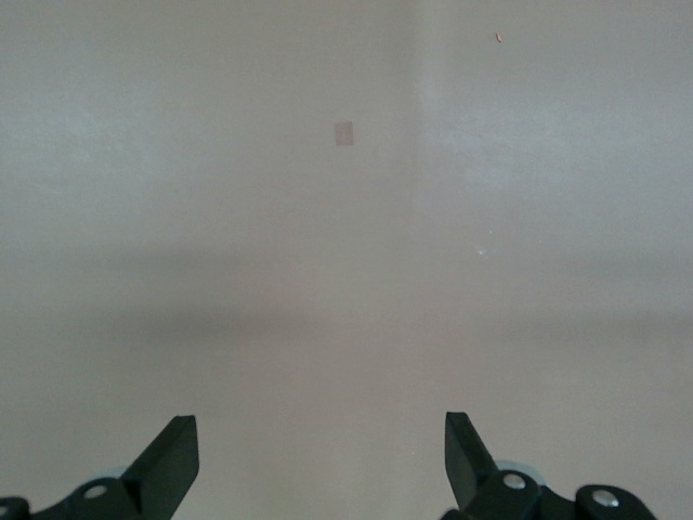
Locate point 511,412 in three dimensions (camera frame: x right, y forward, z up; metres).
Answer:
(0.240, 0.620, -0.219)

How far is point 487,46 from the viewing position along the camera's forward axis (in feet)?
1.74

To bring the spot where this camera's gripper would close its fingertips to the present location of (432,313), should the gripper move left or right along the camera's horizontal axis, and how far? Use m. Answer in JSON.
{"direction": "right", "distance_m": 0.127}

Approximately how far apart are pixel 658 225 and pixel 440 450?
445 mm

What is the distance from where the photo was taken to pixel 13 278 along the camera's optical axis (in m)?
0.57

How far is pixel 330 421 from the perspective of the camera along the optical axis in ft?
2.02

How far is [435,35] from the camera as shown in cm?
52.7

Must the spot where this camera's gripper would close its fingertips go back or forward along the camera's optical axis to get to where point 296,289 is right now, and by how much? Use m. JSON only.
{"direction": "forward", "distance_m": 0.419}

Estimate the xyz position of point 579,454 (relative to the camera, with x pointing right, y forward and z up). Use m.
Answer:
(0.351, 0.634, -0.289)

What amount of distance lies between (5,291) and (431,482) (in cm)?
67.0

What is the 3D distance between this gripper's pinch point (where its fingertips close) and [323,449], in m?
0.51

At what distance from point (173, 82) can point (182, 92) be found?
0.02 metres

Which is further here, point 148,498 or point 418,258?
point 418,258

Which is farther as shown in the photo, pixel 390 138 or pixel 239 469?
pixel 239 469

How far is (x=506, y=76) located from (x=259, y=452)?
2.057ft

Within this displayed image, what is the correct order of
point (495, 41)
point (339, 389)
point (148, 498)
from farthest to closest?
point (339, 389) → point (495, 41) → point (148, 498)

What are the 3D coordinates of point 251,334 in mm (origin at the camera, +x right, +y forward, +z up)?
(-139, 593, -98)

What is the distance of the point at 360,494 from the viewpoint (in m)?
0.64

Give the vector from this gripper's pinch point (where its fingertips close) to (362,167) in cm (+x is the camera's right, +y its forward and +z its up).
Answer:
(2.7, 39.0, 19.1)

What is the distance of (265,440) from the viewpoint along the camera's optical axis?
61.9 centimetres

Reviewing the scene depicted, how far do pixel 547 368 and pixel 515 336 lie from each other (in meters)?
0.07

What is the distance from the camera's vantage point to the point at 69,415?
604 millimetres

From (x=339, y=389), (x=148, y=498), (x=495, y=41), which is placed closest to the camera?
(x=148, y=498)

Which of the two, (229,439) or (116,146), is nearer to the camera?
(116,146)

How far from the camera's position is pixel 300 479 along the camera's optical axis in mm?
631

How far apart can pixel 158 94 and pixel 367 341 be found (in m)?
0.43

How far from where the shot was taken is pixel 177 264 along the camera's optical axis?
0.57 meters
